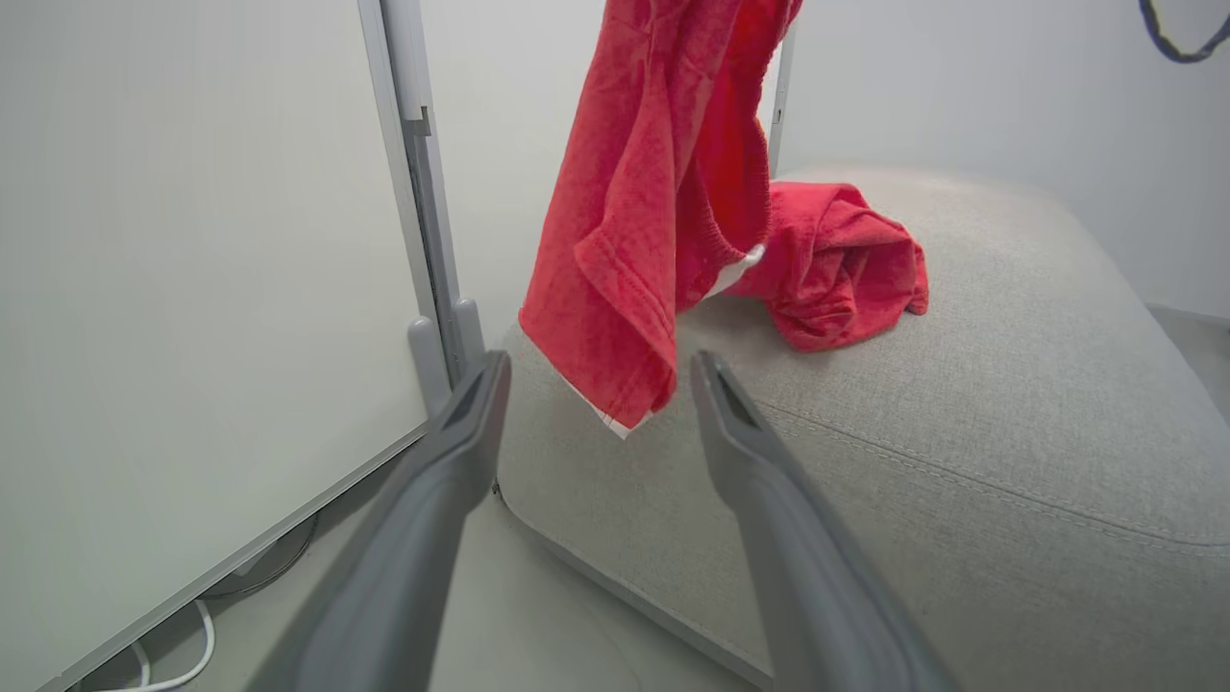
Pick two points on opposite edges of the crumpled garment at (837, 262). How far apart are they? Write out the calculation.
Real size ≈ 10.1 cm
Edge pixels: (781, 333), (877, 212)
Apparent size = sqrt((877 - 781)^2 + (333 - 212)^2) = 154 px
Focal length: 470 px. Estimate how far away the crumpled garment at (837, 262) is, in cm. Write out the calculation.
Distance = focal length * real size / apparent size = 470 * 10.1 / 154 = 30.8 cm
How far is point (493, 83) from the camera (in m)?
0.640
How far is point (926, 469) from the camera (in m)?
0.263
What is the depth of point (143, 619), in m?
0.433
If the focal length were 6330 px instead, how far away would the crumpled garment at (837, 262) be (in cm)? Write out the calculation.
Distance = focal length * real size / apparent size = 6330 * 10.1 / 154 = 415.1 cm
